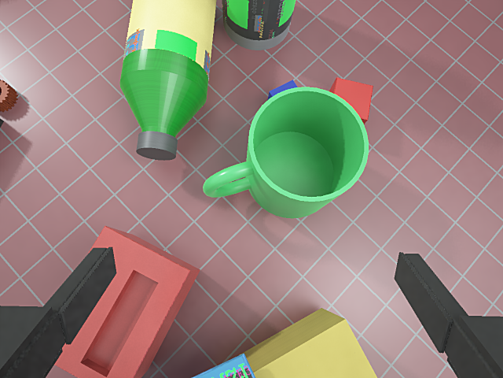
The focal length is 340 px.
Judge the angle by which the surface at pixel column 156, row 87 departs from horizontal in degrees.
32
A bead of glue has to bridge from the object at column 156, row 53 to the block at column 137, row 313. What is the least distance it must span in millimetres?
60
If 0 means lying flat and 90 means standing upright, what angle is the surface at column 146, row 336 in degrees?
0
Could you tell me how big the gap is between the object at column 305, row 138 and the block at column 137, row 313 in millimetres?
51
